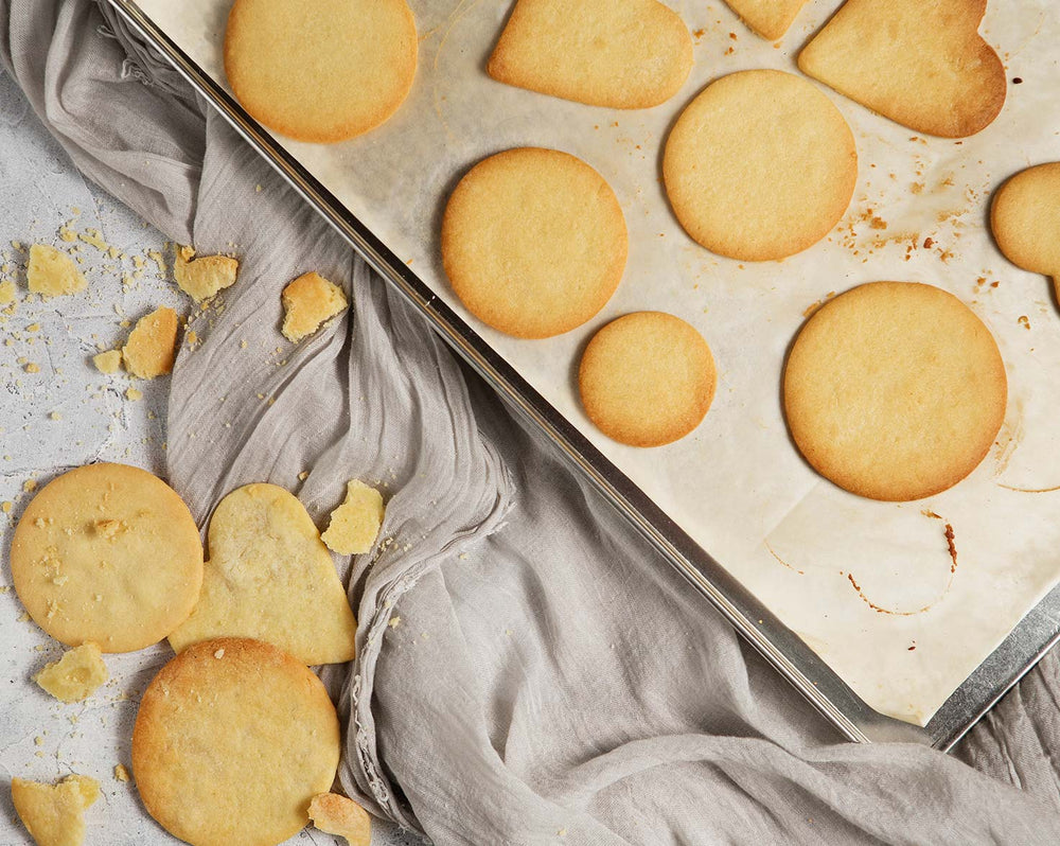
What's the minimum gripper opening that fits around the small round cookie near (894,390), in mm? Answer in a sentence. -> Width-wise, the small round cookie near (894,390) comes in at 73 millimetres.
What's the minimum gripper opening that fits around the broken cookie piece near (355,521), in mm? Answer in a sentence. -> Width-wise, the broken cookie piece near (355,521) comes in at 18 millimetres.
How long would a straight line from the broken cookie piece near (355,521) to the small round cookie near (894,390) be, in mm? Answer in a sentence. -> The 3D distance between the broken cookie piece near (355,521) and the small round cookie near (894,390) comes to 190 millimetres.
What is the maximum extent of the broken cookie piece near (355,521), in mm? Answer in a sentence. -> The object referred to as the broken cookie piece near (355,521) is roughly 26 millimetres long.
